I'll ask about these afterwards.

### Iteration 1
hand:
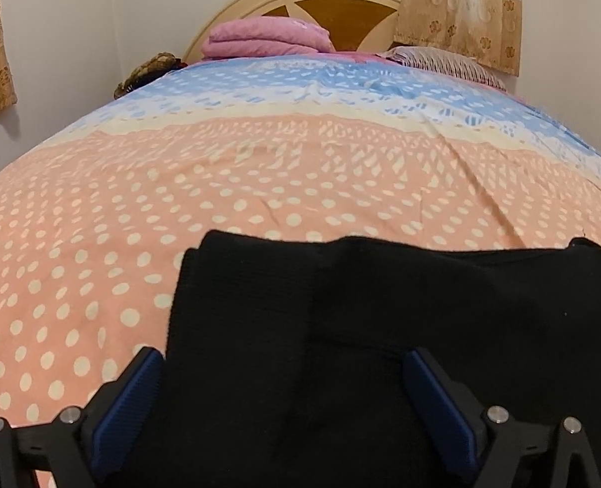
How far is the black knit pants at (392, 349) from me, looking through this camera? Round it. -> Around 0.10 m.
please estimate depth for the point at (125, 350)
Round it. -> Around 0.11 m.
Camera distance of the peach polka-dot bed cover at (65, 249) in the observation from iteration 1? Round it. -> Around 0.16 m.

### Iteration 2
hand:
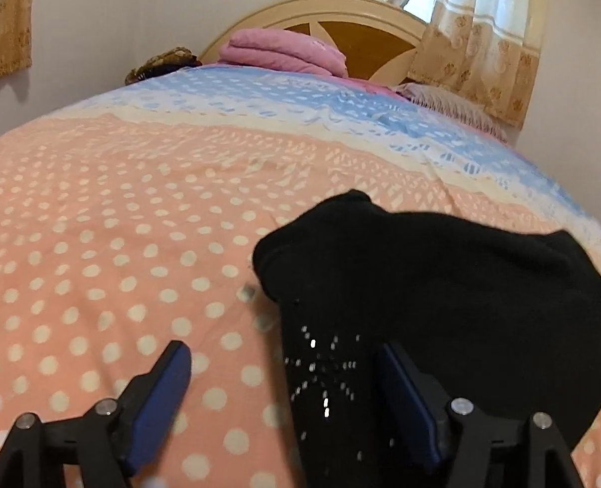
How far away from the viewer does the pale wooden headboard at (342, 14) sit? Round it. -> Around 1.36 m.
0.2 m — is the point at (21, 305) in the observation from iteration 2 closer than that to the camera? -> Yep.
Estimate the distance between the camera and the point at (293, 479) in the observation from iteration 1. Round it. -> Around 0.07 m.
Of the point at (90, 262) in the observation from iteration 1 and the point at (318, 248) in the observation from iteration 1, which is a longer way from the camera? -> The point at (90, 262) in the observation from iteration 1.
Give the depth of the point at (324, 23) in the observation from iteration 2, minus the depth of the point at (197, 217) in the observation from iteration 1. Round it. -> 1.21 m.
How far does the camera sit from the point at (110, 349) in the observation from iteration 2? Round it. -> Around 0.11 m.
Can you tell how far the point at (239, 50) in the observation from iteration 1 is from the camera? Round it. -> Around 1.15 m.
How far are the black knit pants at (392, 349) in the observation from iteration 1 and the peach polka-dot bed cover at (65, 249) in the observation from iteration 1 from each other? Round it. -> Around 0.20 m.
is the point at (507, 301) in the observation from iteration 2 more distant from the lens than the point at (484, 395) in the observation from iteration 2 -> Yep.
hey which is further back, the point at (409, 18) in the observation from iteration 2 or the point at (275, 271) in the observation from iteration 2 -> The point at (409, 18) in the observation from iteration 2.
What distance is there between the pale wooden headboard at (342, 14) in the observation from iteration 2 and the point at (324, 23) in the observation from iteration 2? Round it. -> Around 0.12 m.
